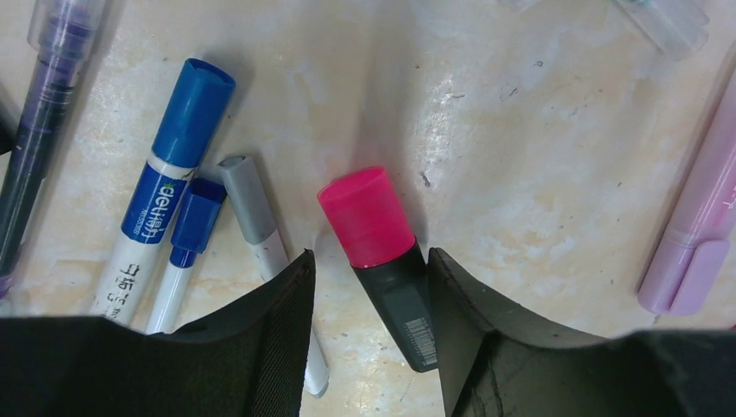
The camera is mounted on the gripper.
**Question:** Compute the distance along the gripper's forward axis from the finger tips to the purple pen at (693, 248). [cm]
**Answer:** 0.7

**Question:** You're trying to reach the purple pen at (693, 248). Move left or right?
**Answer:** right

